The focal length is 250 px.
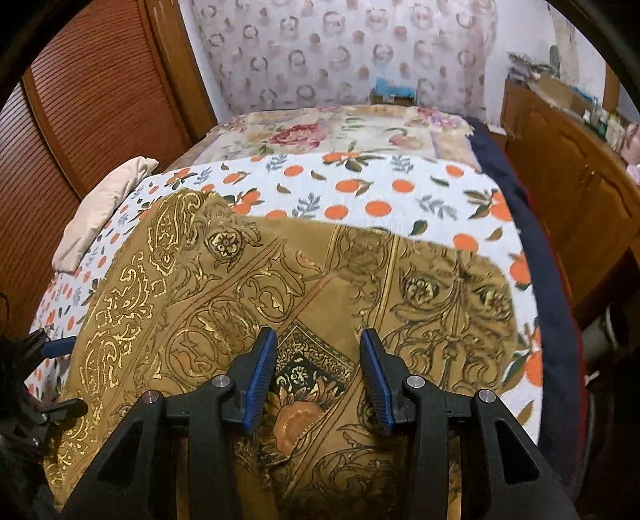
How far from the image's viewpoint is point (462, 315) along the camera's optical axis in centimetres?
11.0

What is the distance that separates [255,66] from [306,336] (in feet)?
6.90

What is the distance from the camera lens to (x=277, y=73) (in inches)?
55.68

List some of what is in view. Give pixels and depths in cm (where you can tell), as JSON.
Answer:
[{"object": "wooden dresser", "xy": [567, 168]}, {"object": "slatted wardrobe", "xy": [92, 100]}, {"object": "garment", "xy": [279, 280], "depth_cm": 13.3}]

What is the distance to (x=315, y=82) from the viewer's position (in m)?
1.44

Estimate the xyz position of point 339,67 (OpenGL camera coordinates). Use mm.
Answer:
(138, 1460, -1313)

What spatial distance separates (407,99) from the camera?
49.01 inches

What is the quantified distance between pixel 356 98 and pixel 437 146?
1.17m

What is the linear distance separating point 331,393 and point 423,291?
0.07 metres

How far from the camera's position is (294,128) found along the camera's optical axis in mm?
916

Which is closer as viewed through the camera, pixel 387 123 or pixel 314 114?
pixel 387 123

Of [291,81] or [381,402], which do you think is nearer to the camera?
[381,402]

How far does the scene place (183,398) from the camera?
66mm

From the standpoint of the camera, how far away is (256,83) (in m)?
1.50

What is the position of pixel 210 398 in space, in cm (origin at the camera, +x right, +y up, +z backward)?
(-3.6, -4.1, -6.7)

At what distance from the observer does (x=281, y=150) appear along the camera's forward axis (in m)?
0.79

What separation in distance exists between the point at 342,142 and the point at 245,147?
38.3cm

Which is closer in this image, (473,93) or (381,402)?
(381,402)
